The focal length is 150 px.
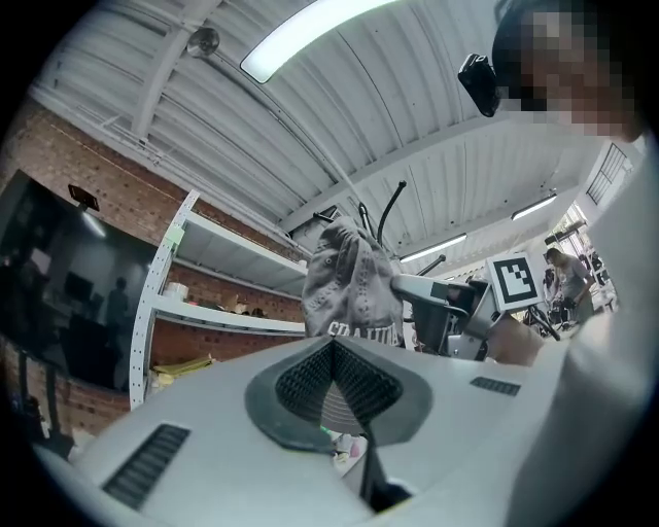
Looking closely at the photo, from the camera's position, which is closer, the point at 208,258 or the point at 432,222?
the point at 208,258

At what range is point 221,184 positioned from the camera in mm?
1461

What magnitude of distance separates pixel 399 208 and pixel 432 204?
21.29 inches

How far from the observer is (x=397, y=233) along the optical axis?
2.561 m

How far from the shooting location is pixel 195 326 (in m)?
0.893

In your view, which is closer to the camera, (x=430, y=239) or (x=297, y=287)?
(x=297, y=287)

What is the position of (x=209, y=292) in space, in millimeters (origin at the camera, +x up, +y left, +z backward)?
(-265, 989, -1081)

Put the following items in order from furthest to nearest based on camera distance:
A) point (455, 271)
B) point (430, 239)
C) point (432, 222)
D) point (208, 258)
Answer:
point (455, 271) → point (430, 239) → point (432, 222) → point (208, 258)

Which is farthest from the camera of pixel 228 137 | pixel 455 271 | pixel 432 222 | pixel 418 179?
pixel 455 271

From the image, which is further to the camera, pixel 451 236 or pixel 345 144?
pixel 451 236

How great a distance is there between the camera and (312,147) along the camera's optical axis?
4.265 feet

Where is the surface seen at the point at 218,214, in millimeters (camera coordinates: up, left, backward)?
(470, 1130, -1356)

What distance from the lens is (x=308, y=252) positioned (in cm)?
221.0

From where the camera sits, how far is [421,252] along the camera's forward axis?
7.930 feet

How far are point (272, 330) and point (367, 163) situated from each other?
1.909 metres

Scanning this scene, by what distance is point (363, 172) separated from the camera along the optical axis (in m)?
1.451

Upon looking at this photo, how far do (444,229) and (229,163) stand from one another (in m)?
3.414

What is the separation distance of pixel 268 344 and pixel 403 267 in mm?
3672

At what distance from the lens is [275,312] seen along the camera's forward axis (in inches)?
61.57

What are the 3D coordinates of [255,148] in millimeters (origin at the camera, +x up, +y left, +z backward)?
(1080, 712, -1226)

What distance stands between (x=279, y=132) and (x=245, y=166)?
20.34 inches

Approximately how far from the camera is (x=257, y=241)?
1.685 metres

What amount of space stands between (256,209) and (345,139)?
1312 millimetres
